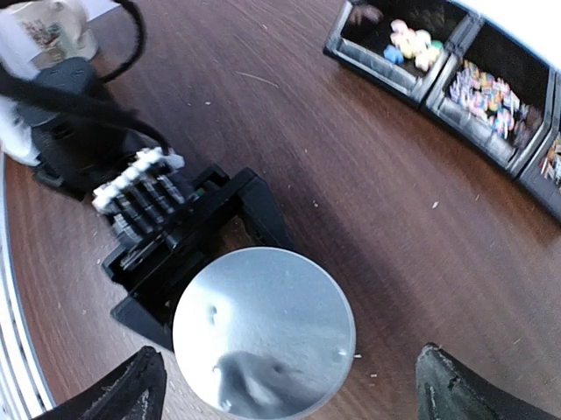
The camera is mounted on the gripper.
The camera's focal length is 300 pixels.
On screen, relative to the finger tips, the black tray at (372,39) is higher.
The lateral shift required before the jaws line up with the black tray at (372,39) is 112 mm right.
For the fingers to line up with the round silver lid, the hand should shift 10 mm left.
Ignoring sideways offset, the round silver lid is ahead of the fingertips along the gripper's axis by 28 mm.
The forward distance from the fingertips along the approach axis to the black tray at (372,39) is 332 mm.
